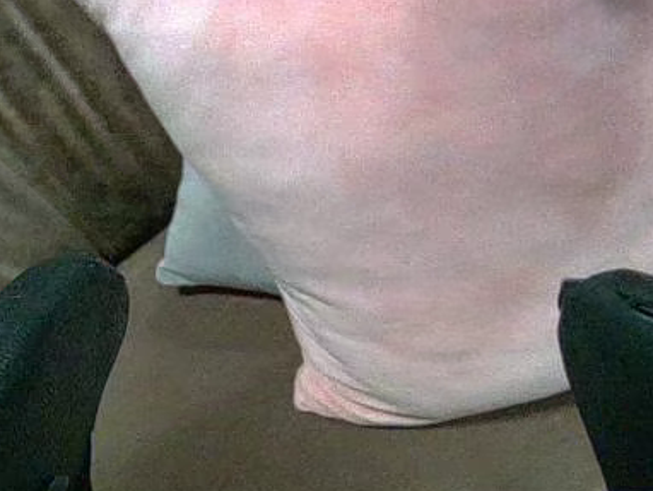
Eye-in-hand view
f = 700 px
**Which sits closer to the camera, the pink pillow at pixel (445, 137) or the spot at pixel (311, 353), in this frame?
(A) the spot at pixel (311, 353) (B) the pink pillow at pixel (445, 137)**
(B) the pink pillow at pixel (445, 137)

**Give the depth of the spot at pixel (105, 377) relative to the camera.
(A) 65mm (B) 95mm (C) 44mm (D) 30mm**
(B) 95mm

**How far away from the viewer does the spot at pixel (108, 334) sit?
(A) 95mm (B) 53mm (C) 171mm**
(A) 95mm

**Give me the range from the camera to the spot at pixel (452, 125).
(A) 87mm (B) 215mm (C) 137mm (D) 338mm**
(D) 338mm

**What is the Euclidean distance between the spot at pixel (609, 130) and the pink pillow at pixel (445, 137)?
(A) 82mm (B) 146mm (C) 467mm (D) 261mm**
(A) 82mm

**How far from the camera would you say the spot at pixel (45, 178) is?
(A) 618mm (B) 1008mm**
(A) 618mm

